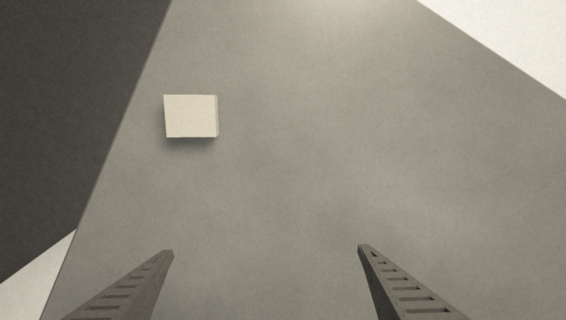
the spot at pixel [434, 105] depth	237 millimeters
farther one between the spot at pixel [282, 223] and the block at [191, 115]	the spot at pixel [282, 223]
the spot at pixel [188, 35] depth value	206 millimeters
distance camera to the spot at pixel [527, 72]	968 millimeters
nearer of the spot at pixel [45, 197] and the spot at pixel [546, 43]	the spot at pixel [45, 197]
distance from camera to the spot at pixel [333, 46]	218 millimeters
